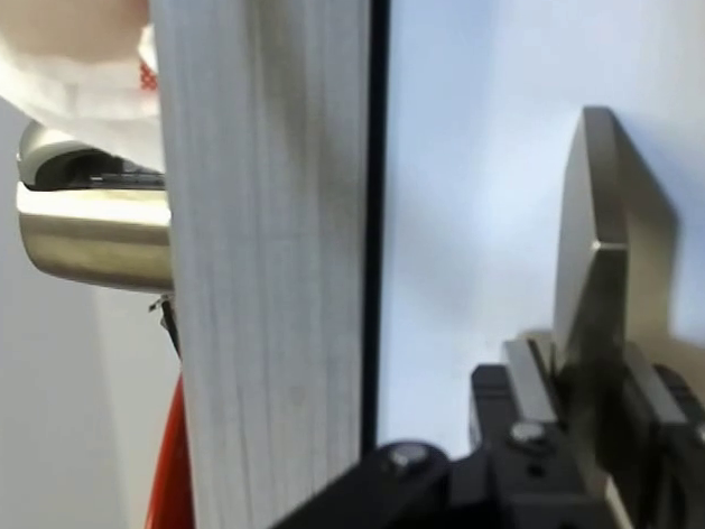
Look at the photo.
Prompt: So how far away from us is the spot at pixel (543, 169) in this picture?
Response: 15 centimetres

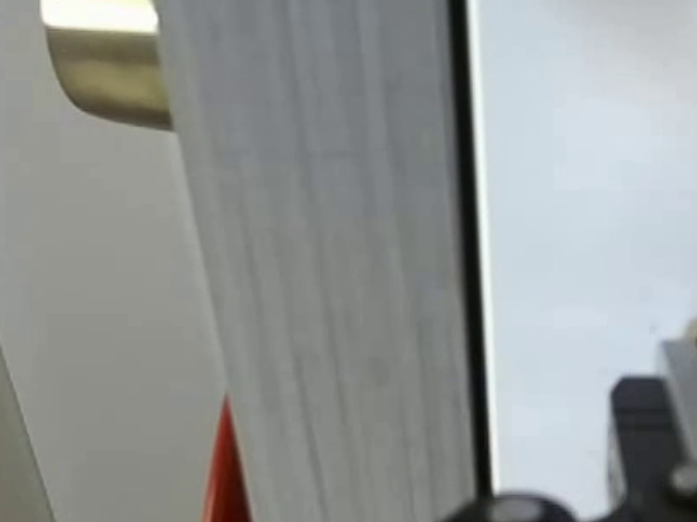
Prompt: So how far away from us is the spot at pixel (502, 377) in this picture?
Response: 18 centimetres

